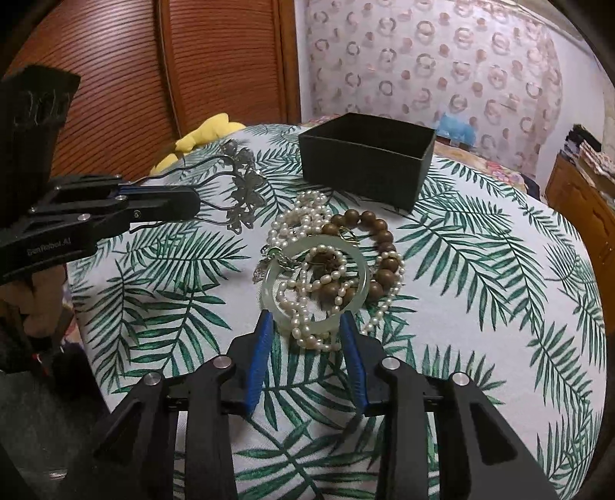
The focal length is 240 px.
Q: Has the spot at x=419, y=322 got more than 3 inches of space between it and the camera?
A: yes
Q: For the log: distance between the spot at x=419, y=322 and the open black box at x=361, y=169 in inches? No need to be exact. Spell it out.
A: six inches
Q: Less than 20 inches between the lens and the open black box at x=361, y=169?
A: yes
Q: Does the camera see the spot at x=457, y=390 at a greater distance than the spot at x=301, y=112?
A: no
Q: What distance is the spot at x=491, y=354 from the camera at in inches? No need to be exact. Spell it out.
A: four inches
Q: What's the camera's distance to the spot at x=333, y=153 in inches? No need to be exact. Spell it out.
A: eight inches
